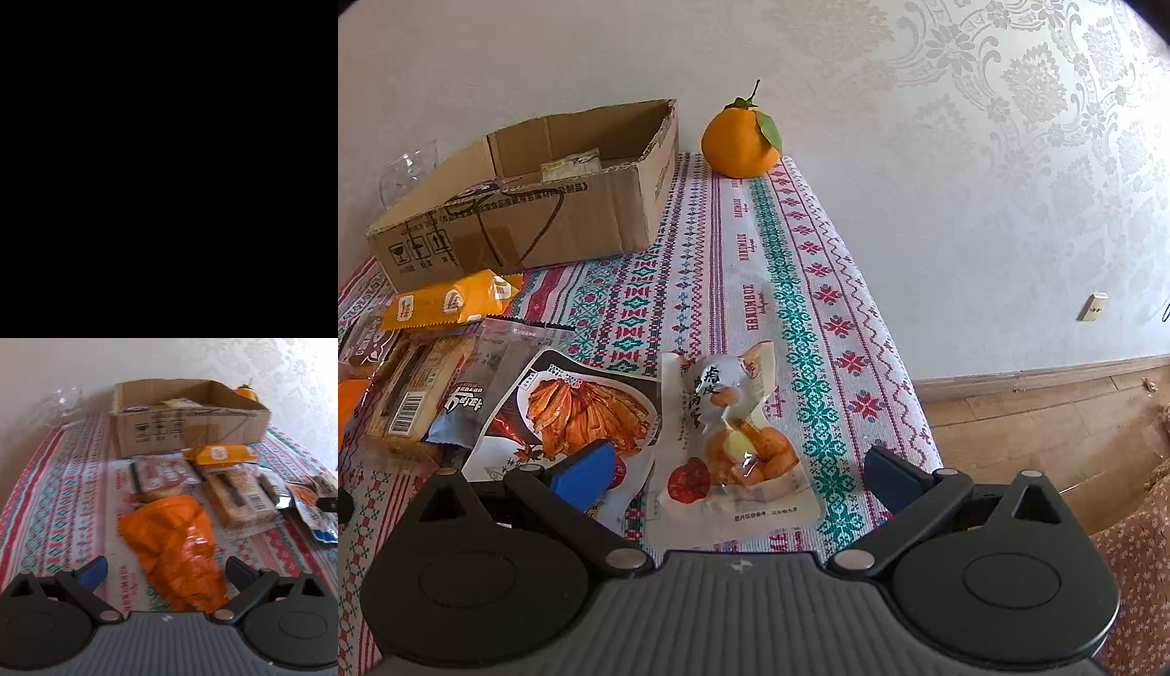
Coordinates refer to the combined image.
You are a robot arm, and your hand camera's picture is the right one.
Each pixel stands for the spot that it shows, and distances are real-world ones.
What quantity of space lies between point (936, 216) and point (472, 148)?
65.1cm

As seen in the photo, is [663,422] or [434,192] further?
[434,192]

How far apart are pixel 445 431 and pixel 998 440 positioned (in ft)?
3.413

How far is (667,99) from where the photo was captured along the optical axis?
0.364 meters

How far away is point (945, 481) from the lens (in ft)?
0.266

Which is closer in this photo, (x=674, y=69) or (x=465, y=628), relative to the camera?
(x=465, y=628)

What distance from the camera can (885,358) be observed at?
19.3cm

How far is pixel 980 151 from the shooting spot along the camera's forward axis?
1.432 feet

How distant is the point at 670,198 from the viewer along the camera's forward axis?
0.336 meters

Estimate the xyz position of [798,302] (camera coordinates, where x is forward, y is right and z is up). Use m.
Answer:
(0.226, 0.033, 0.033)

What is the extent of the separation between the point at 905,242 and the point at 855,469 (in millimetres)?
508

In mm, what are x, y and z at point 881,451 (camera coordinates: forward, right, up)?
(122, 47, -32)

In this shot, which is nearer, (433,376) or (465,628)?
(465,628)

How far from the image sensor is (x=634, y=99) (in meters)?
0.372

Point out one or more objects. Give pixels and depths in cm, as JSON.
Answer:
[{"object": "packet picturing sliced food", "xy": [582, 411], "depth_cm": 15.9}]

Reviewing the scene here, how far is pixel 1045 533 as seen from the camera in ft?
0.168

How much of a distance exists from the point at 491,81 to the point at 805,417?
52.8cm

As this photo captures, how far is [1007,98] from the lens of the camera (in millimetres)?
369
